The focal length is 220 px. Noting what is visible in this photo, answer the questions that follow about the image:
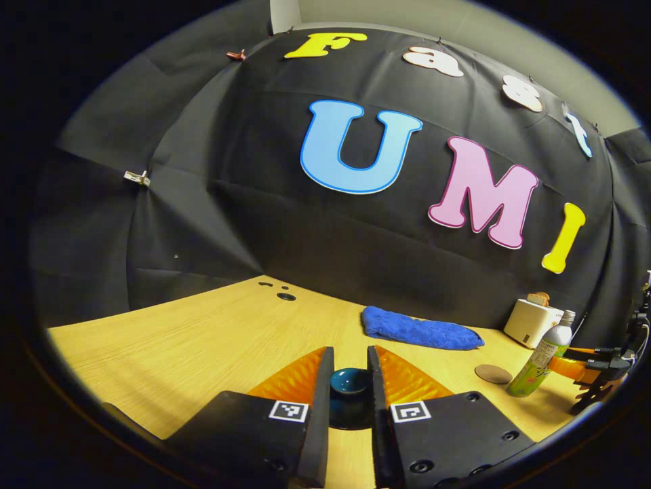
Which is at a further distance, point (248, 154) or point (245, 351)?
point (248, 154)

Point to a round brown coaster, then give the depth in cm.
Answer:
(493, 373), 25.4 cm

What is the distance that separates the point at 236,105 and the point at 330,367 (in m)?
0.863

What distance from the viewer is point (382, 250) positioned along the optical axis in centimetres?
58.5

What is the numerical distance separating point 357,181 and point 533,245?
2.065ft

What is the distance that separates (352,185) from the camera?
57.3cm

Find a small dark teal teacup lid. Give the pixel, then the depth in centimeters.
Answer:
[349,382], 10.1 centimeters

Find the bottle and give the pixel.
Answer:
[538,356]

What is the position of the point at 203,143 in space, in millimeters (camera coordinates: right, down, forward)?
(-415, -372, 560)

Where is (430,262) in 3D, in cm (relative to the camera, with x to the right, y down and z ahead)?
(29.6, 5.7, 55.8)

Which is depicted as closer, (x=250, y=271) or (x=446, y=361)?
(x=446, y=361)

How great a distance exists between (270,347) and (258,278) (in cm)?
41.7

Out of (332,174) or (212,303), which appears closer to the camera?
(212,303)

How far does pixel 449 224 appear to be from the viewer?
52.5 cm

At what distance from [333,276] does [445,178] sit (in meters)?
0.463

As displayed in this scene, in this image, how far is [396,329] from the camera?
1.433 ft

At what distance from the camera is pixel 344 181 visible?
577mm

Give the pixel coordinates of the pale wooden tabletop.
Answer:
(189,346)

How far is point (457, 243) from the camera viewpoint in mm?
531

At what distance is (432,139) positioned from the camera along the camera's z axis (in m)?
0.518

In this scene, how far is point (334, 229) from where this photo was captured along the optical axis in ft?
1.992
